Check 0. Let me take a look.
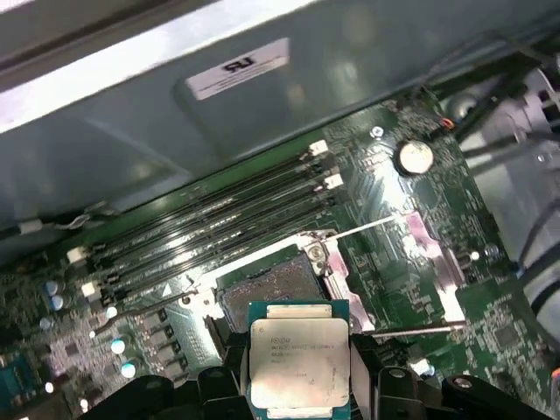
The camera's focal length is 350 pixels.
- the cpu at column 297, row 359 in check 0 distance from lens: 14.9 cm.
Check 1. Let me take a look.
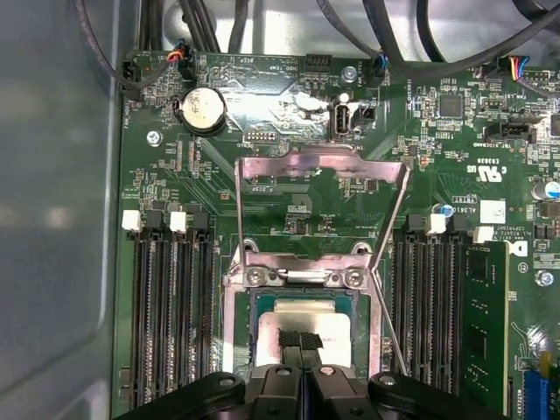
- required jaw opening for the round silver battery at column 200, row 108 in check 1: 2.3 cm.
